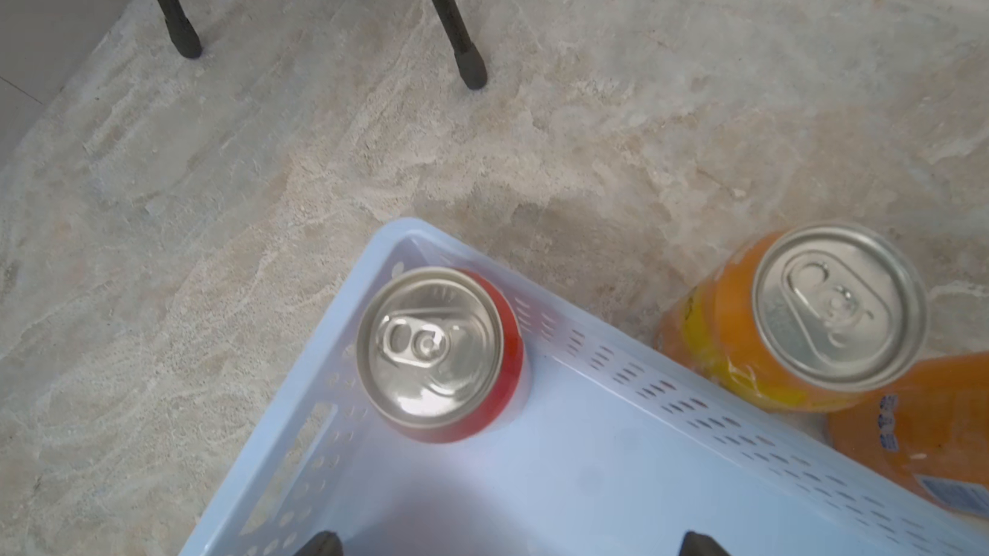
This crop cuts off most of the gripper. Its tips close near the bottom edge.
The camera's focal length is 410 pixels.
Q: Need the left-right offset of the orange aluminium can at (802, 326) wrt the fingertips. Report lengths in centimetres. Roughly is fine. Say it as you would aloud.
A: Ten centimetres right
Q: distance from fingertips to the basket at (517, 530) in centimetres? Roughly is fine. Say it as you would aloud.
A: Sixteen centimetres
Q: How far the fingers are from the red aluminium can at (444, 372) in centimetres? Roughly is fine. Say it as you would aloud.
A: Six centimetres
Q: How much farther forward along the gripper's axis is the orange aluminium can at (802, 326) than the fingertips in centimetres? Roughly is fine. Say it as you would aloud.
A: Six centimetres
